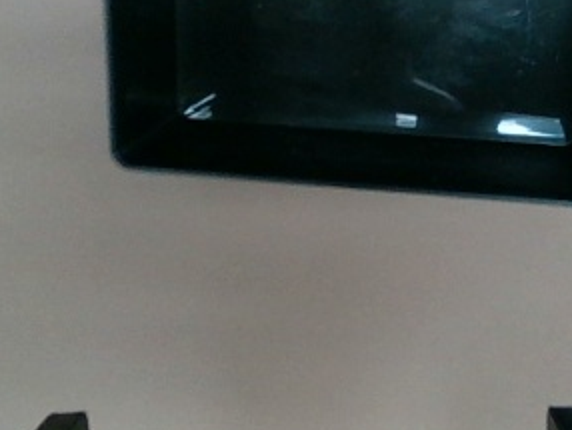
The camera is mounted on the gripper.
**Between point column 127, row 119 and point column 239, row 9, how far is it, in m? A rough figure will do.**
roughly 0.12m

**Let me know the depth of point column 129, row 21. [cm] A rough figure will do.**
roughly 52cm

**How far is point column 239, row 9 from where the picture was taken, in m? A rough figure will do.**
roughly 0.57m

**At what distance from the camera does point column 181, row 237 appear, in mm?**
roughly 650mm

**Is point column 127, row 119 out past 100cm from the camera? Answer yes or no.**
no

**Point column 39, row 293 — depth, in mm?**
roughly 699mm

